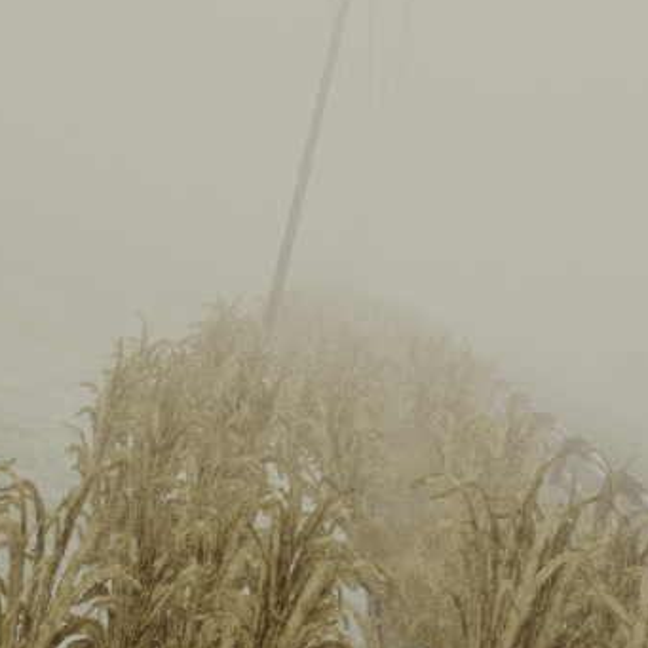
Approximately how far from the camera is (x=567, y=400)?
25.3m

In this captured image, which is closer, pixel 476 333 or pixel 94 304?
pixel 94 304

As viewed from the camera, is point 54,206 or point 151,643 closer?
point 151,643

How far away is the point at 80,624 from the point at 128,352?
33.1 ft

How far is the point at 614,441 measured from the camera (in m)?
18.5

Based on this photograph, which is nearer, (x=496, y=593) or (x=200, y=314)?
(x=496, y=593)

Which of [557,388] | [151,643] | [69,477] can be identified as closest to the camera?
[151,643]

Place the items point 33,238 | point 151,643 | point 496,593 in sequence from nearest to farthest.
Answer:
1. point 151,643
2. point 496,593
3. point 33,238

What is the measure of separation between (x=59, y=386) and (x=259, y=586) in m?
7.14

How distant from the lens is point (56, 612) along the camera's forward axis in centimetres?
323

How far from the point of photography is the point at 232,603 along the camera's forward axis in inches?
141

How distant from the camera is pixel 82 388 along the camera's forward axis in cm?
974

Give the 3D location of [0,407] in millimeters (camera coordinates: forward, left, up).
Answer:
(7898, 4426, -1141)

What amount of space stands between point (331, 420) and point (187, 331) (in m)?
9.95

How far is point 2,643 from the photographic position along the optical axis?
129 inches

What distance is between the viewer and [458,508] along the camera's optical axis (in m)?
7.54

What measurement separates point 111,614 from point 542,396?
71.6 feet

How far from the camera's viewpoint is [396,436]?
11587 mm

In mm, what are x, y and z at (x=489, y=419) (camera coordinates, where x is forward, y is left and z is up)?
(8260, -2007, -1145)

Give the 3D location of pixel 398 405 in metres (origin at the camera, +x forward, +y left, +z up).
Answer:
(13.42, -1.45, -1.64)
